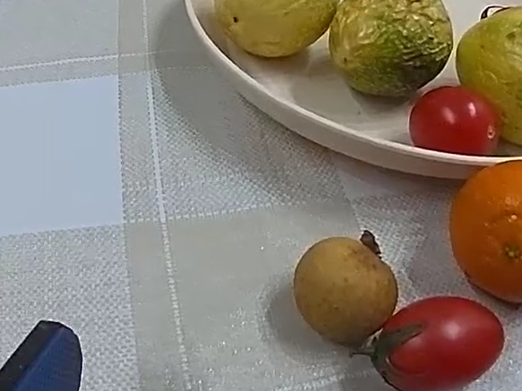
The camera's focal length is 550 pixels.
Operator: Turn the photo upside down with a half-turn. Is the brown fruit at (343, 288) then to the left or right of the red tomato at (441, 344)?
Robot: right
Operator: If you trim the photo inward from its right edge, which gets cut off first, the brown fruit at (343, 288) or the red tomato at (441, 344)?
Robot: the red tomato
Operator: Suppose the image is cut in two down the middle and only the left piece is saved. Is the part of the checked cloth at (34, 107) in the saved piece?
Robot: yes
